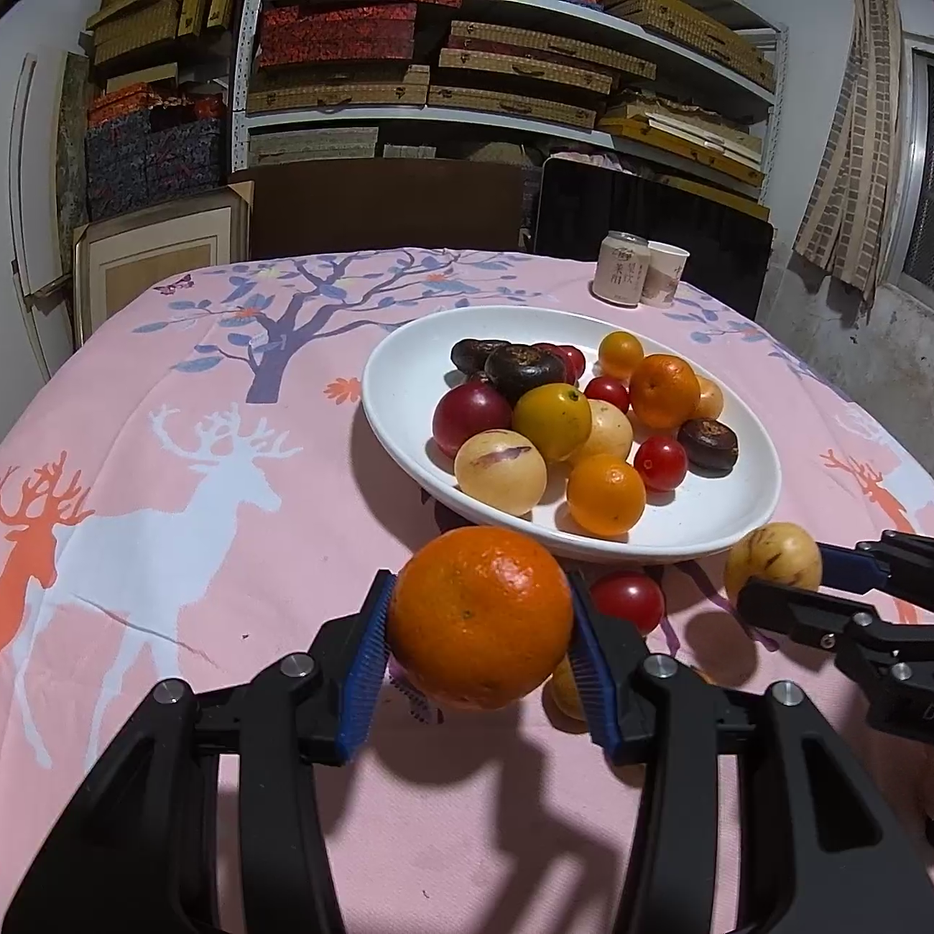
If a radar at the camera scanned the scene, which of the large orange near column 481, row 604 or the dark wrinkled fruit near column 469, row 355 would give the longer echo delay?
the dark wrinkled fruit
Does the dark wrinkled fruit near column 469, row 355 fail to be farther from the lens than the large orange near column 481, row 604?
no
